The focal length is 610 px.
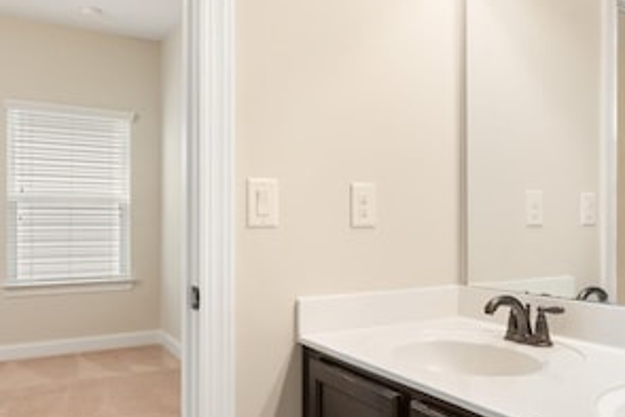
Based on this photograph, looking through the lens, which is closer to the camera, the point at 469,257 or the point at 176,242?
the point at 469,257

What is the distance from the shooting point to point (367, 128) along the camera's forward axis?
1.77 m

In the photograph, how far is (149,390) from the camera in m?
4.12

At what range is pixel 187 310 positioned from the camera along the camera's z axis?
1.61 m

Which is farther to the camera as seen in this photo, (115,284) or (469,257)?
(115,284)

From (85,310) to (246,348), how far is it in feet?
13.4

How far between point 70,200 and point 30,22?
1348mm

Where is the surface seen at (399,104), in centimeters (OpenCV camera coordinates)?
(27, -31, 182)

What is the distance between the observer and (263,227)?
163cm

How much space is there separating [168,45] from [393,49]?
399 cm

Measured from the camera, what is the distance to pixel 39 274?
206 inches

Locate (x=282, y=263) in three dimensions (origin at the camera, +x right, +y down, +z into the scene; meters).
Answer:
(-0.06, 0.15, 1.65)

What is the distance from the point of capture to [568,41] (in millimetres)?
1647

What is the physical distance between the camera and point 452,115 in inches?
74.8

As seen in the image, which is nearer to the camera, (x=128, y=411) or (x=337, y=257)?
(x=337, y=257)

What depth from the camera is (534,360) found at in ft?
4.47

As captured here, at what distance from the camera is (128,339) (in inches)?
215

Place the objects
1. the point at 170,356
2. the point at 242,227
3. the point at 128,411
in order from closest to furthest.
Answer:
the point at 242,227
the point at 128,411
the point at 170,356

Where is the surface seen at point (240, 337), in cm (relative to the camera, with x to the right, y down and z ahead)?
(-17, 33, 159)

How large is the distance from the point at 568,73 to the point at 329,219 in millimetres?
794

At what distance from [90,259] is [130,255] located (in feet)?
0.95

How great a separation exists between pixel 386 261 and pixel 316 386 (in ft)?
1.39

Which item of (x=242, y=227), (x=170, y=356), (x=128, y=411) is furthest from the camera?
(x=170, y=356)
